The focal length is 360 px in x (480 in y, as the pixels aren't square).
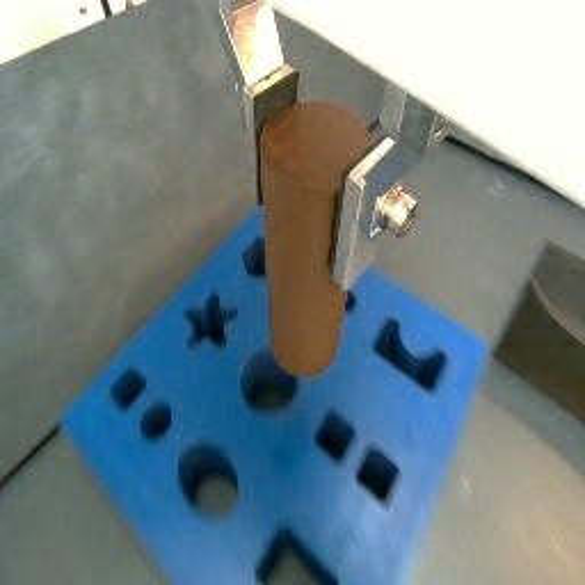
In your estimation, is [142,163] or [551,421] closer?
[551,421]

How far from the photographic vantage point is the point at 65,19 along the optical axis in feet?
1.437

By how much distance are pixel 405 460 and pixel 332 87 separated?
0.380 meters

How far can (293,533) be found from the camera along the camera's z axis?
21.6 centimetres

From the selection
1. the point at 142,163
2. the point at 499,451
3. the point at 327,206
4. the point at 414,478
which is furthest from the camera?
the point at 142,163

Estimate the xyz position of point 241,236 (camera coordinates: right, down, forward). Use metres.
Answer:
(-0.043, -0.042, 0.345)

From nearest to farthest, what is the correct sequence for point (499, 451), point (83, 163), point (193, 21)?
1. point (499, 451)
2. point (83, 163)
3. point (193, 21)

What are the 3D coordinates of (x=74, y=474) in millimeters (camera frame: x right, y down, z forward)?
(-169, 108, 284)

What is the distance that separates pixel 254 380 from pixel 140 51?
0.262 meters

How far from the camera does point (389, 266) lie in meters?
0.388

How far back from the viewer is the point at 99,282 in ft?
1.044

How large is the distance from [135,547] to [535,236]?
461 millimetres

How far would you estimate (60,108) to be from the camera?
1.005 ft

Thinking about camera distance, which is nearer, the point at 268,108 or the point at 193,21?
the point at 268,108

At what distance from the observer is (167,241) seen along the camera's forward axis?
35.5 centimetres

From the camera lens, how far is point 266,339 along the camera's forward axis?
28.4cm

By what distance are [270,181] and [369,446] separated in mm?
163

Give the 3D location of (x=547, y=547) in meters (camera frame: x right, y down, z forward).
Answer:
(0.184, 0.133, 0.249)

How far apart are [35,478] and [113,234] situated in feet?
0.537

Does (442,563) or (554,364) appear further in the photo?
(554,364)

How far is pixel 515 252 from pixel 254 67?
374mm

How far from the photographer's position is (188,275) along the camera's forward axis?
368 mm

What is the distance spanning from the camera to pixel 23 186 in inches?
11.44
